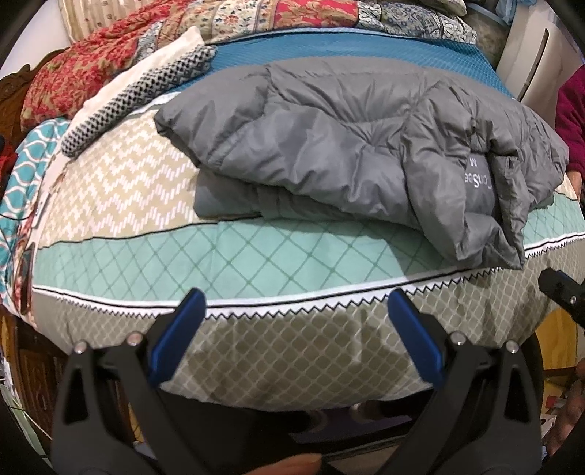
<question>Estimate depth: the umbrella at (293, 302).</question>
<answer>Not in the image</answer>
<question>Locate a grey puffer jacket with one point.</question>
<answer>(346, 145)</answer>
<question>Where in the image can you see any bed cover?</question>
<answer>(255, 262)</answer>
<question>How far does the camera sit from point (403, 113)?</question>
<answer>0.152 m</answer>
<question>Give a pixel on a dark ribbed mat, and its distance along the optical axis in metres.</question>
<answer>No dark ribbed mat visible</answer>
